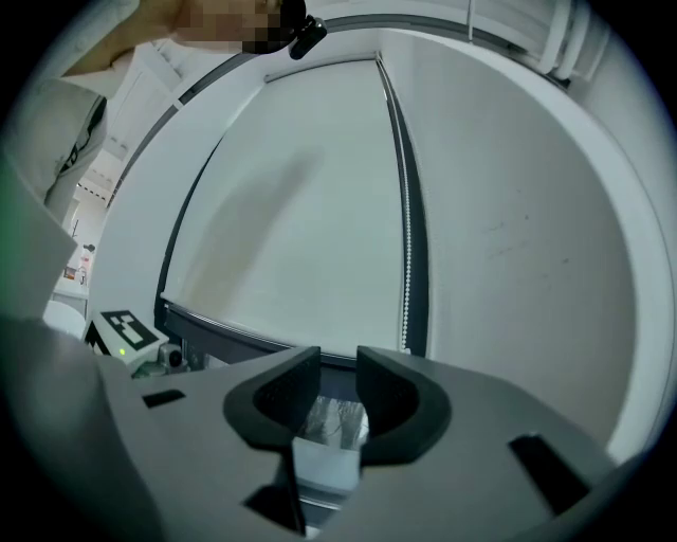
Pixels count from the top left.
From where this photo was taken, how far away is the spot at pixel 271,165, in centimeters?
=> From the viewpoint of this photo, the spot at pixel 271,165 is 37.5 cm away.
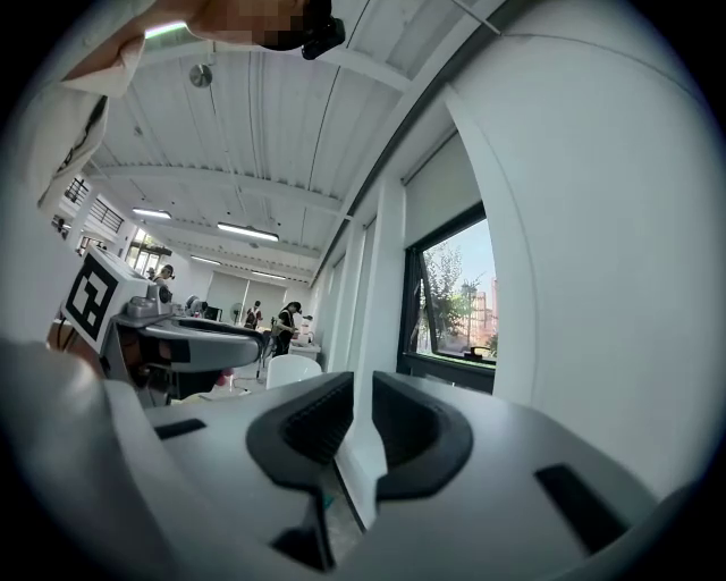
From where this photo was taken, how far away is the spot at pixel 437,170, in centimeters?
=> From the viewpoint of this photo, the spot at pixel 437,170 is 100.6 cm away.
